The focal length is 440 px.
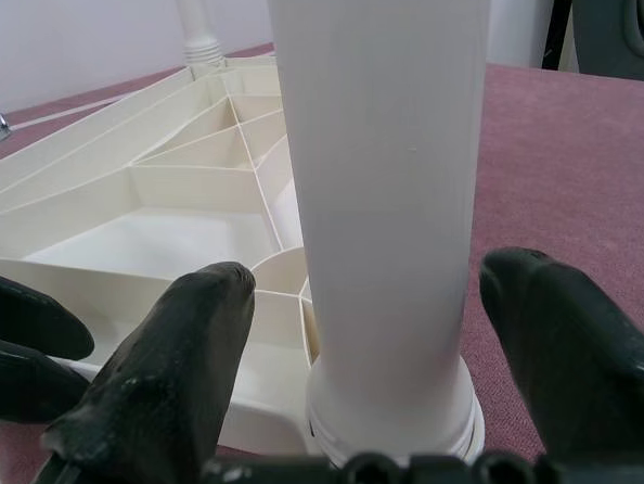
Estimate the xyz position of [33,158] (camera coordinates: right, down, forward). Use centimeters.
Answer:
(-18.8, -5.4, 29.0)

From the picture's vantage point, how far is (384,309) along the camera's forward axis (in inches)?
3.41

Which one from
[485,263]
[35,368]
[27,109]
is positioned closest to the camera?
[485,263]

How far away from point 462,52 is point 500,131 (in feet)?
1.152

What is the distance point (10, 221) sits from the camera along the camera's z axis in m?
0.252

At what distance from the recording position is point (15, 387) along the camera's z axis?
5.60 inches

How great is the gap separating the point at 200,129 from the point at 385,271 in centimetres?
32.2

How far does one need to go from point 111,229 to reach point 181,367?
0.805 feet

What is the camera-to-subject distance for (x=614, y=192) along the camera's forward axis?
0.273 m

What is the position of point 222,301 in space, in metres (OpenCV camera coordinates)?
(-0.018, 0.011, 0.080)

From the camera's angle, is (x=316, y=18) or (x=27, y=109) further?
(x=27, y=109)

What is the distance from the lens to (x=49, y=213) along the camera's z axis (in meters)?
0.264

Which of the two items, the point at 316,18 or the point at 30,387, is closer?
the point at 316,18

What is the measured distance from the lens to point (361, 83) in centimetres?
6.9

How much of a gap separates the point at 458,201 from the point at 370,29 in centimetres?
3.5

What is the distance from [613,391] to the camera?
0.061 metres

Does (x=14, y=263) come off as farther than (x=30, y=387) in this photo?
Yes

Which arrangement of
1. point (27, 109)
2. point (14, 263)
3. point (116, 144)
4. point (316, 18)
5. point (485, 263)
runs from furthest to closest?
point (27, 109)
point (116, 144)
point (14, 263)
point (485, 263)
point (316, 18)

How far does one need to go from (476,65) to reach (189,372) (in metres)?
0.066

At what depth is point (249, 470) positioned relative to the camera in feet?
0.170

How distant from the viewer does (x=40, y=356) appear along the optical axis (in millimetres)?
147

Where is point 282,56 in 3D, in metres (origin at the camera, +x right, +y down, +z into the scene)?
(-0.006, -0.031, 0.073)

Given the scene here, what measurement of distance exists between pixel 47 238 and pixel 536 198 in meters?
0.301
